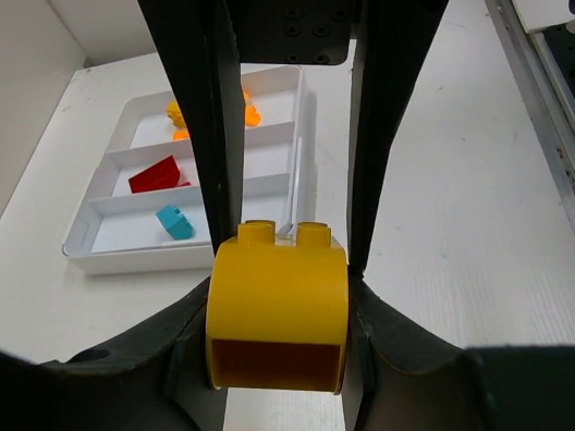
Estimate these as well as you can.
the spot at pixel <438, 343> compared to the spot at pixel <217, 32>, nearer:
spot at pixel <438, 343>
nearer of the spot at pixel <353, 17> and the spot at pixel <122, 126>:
spot at pixel <353, 17>
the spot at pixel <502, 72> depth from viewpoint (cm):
51.1
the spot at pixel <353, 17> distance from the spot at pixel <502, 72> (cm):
45.7
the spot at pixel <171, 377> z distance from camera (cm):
7.7
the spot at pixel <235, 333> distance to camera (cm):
9.3
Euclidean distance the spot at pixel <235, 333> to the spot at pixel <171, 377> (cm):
1.9
